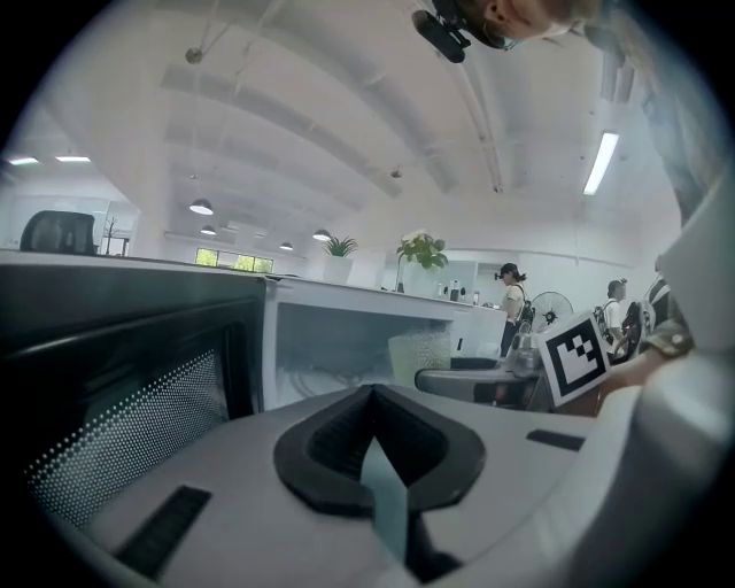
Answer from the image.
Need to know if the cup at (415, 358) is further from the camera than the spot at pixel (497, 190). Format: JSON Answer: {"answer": false}
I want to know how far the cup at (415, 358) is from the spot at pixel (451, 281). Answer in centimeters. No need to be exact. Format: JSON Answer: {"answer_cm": 413}
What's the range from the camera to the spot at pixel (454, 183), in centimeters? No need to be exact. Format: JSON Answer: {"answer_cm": 304}
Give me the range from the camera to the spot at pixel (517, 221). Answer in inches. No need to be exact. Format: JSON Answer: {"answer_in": 104}
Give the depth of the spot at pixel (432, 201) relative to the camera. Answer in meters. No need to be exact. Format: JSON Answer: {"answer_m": 3.63}
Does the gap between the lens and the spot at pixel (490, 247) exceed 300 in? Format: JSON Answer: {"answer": false}
